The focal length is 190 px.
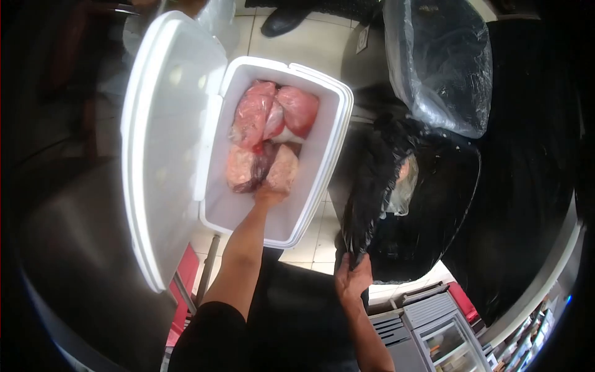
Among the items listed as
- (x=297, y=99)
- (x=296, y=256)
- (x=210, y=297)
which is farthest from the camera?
(x=296, y=256)

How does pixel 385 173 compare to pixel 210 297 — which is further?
pixel 385 173

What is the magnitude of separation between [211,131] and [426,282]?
1.751 m

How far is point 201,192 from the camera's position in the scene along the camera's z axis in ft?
1.310

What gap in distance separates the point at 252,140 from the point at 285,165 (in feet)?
0.499

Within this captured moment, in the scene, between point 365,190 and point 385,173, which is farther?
point 365,190

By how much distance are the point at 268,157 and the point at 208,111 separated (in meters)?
0.370

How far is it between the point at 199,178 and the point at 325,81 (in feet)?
1.142

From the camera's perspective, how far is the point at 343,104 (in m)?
0.387

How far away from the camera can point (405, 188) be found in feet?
1.904

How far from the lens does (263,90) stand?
0.483 m

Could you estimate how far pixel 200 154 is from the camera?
36.7 centimetres

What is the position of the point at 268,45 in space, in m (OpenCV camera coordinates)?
(-0.114, -0.510, 0.570)

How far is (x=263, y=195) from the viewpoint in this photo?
1.844 ft

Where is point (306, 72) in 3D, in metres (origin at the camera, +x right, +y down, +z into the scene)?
(0.017, -0.232, 0.354)

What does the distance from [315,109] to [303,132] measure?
0.084 meters

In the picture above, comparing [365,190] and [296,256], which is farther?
[296,256]

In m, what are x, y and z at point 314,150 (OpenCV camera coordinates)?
(0.052, -0.103, 0.632)

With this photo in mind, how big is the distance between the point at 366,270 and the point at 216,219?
0.444 metres

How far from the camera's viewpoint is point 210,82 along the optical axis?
0.299 metres

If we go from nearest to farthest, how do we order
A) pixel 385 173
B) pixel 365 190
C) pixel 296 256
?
pixel 385 173
pixel 365 190
pixel 296 256

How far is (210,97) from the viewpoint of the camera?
0.318m

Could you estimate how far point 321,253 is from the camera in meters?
0.954
